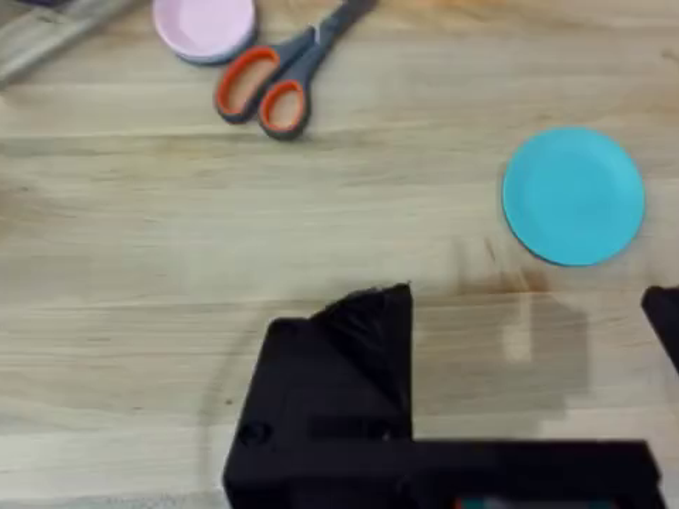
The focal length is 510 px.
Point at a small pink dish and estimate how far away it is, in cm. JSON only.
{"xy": [205, 23], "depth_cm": 42.3}
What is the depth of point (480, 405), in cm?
39.4
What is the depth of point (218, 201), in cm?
41.1
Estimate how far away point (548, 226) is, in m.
0.412
